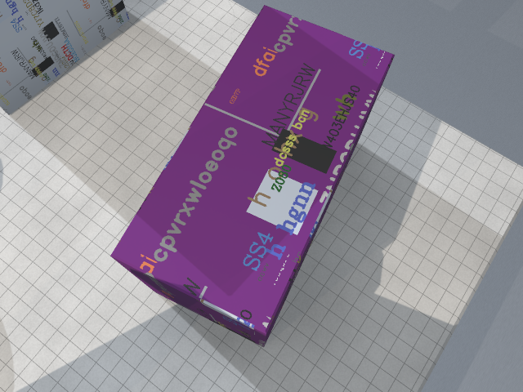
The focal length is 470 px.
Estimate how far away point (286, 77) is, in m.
0.186
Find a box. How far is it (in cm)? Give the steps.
Location: (255, 173)
Opposite edges: (184, 134), (330, 201)
Span in the image = sqrt((330 - 184)^2 + (201 - 134)^2) = 161 px
Physical span ≈ 6.0 cm
Depth = focal length * physical span / span in the image = 470 * 6.0 / 161 = 17.5 cm
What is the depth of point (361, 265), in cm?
23.7
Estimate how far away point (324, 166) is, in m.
0.172
